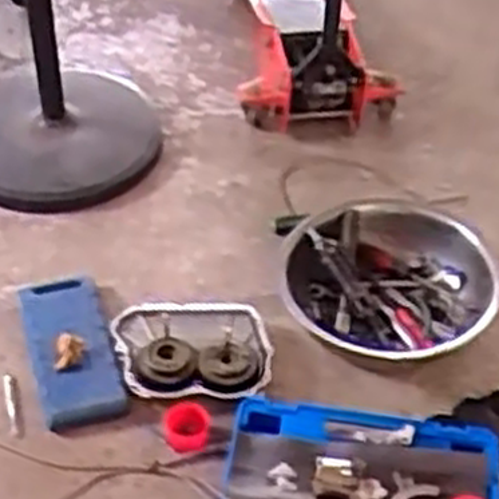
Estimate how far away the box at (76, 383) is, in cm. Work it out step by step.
Edge pixels: (54, 280), (92, 423)
Actual size ~ 25.0 cm
Size in the image = sqrt((92 - 54)**2 + (423 - 280)**2) = 148 px
Focal length ~ 1010 px
Distance = focal length * actual size / size in the image = 1010 * 25.0 / 148 = 170.6 cm
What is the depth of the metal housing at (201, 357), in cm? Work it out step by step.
Edge pixels: (113, 349), (274, 349)
Actual size ~ 26.7 cm
Size in the image = 274 - 113 = 161 px
Distance = focal length * actual size / size in the image = 1010 * 26.7 / 161 = 167.5 cm
